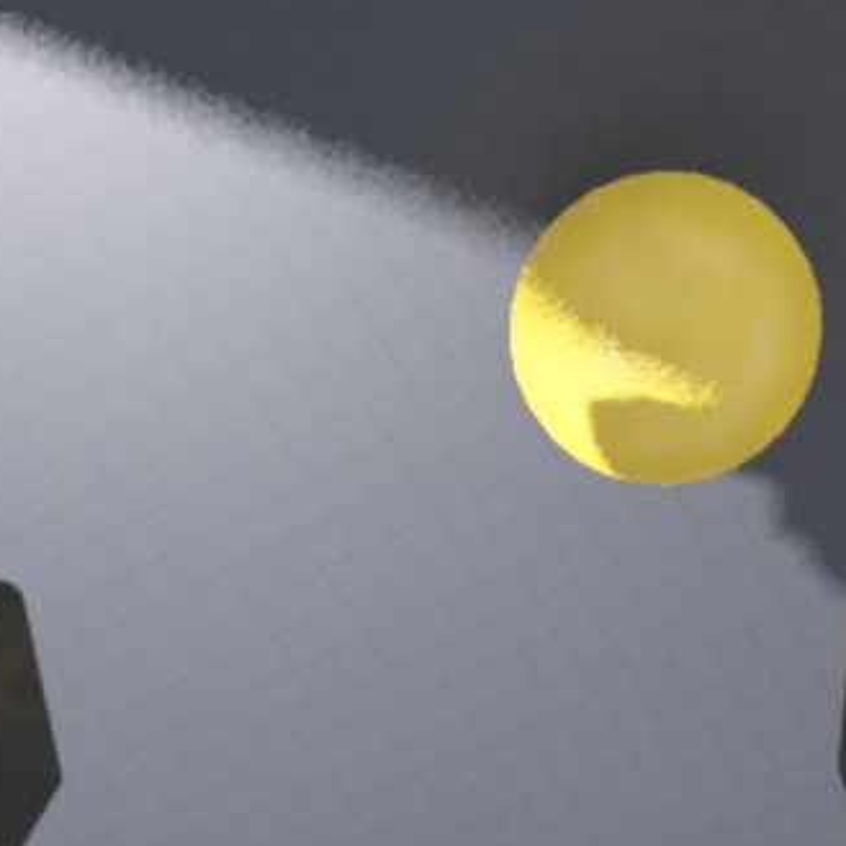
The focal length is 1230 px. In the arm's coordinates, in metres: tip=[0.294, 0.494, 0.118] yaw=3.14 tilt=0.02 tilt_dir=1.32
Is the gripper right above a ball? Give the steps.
Ball: at (667, 327)
Spot straight below the gripper: (506, 257)
Gap right in the image ≈ 0.029 m
Gap up in the image ≈ 0.001 m
Image right, in the arm's axes = (cos(yaw), sin(yaw)) = (cos(3.14), sin(3.14)) = (-1.000, 0.002)
Image up, in the arm's axes = (-sin(yaw), cos(yaw)) = (-0.002, -1.000)
Move = gap right × image right + gap up × image up = 0.029 × (-1.000, 0.002) + 0.001 × (-0.002, -1.000) = (-0.029, -0.001) m
New position = tip + move = (0.294, 0.494) + (-0.029, -0.001) = (0.265, 0.493) m
Distance to move = √((-0.029)² + (-0.001)²) = 0.029 m
Lined up (within 0.02 m)? 0.029 ≥ 0.02, so no
